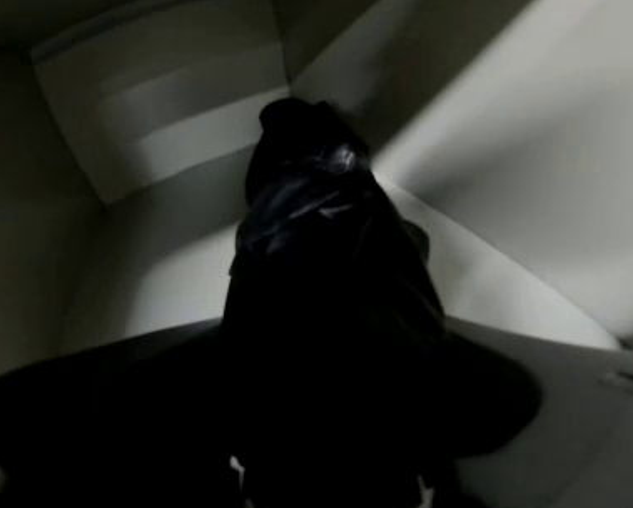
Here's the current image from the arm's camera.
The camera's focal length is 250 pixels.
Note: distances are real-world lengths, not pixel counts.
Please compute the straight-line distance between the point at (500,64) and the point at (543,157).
4.3 cm
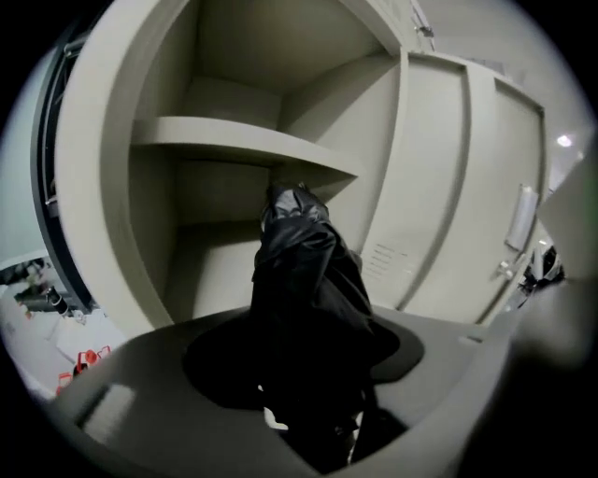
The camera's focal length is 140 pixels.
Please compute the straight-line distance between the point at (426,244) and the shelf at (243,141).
24.0 cm
